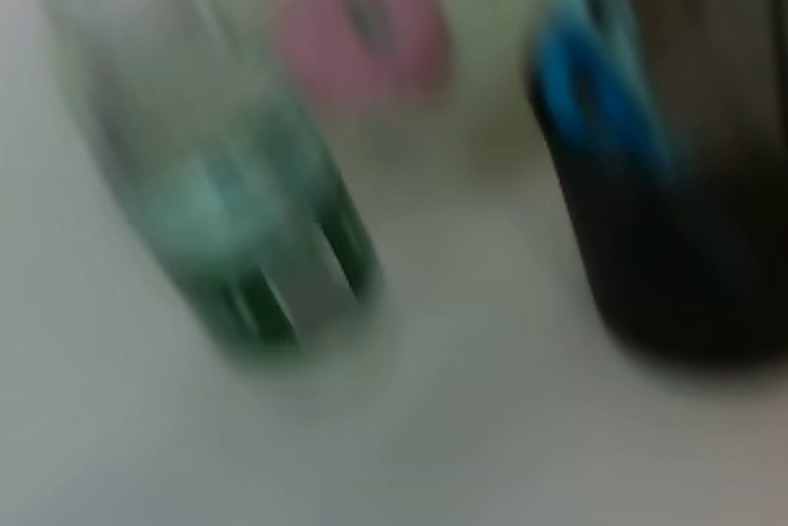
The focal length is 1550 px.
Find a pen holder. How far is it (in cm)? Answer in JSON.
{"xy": [727, 250], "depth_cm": 38.6}
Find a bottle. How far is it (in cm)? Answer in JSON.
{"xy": [214, 160], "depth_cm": 41.1}
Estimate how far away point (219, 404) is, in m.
0.503
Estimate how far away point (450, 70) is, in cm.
53.7
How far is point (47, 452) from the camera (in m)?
0.518
